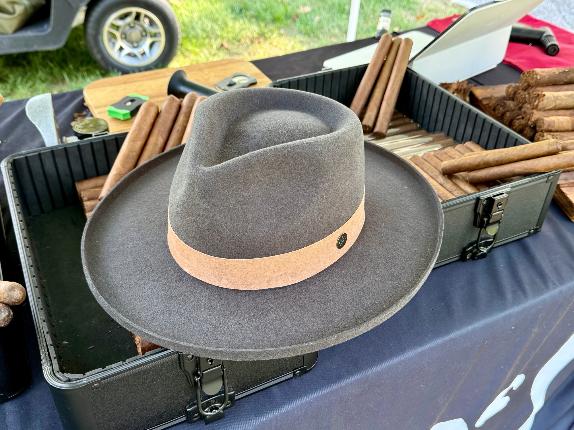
From the lens, the cigar at <500, 157> is about 0.800 metres away.
The case latch at <208, 385> is at a depth of 0.598 metres.
From the lens, pixel <129, 281> is about 0.597 metres away.
